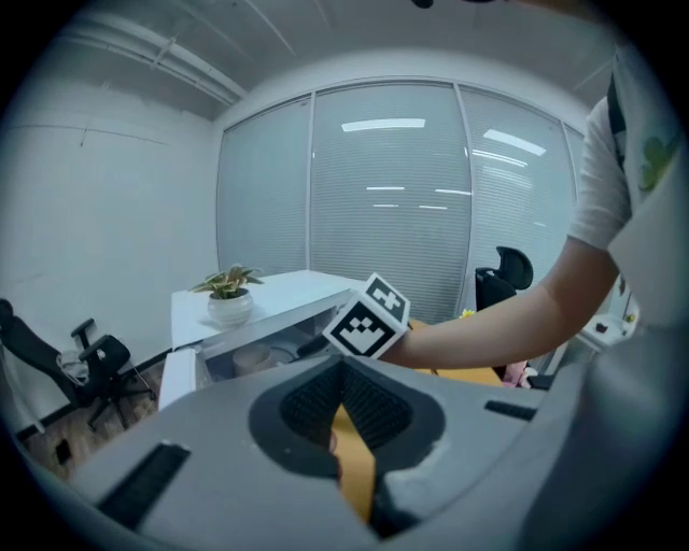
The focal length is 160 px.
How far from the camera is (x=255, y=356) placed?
0.279 metres

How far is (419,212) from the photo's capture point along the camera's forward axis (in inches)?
36.55

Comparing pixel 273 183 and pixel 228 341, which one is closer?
pixel 228 341

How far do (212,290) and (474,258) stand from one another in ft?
4.052

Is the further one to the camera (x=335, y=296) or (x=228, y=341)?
(x=335, y=296)

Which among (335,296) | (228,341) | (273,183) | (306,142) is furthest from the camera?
(273,183)

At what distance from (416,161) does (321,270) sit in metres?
0.985

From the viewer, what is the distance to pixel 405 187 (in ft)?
3.013

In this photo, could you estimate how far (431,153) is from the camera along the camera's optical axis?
2.701ft

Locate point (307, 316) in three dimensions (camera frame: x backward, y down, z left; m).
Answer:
(-0.302, 0.080, 0.069)

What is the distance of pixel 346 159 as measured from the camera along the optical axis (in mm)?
973

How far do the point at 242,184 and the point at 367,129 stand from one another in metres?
1.149

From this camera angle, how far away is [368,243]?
1.052 metres

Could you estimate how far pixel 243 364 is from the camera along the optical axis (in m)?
0.257

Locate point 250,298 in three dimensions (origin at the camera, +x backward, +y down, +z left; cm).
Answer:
(-20.0, 3.1, 12.5)

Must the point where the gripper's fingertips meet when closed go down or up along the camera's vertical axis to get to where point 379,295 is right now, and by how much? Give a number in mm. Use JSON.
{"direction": "up", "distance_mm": 32}

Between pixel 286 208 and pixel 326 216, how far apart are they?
338mm

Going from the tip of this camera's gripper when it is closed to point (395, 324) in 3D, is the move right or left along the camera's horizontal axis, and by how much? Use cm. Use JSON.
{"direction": "right", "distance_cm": 4.3}

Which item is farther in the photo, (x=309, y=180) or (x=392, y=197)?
(x=309, y=180)

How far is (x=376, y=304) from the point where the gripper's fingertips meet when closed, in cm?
5.9

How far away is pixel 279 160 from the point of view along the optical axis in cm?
109.2

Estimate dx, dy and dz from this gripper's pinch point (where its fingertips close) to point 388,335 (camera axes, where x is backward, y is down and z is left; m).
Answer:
(-0.045, 0.007, -0.037)

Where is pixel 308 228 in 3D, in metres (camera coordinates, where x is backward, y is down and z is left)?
(-1.135, -0.339, 0.253)

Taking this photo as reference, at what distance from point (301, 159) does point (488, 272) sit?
4.534 ft

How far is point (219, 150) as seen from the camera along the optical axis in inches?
48.48

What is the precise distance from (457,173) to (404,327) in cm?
116.1

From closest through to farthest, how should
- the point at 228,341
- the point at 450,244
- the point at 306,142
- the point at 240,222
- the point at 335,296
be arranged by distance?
the point at 228,341
the point at 335,296
the point at 450,244
the point at 306,142
the point at 240,222
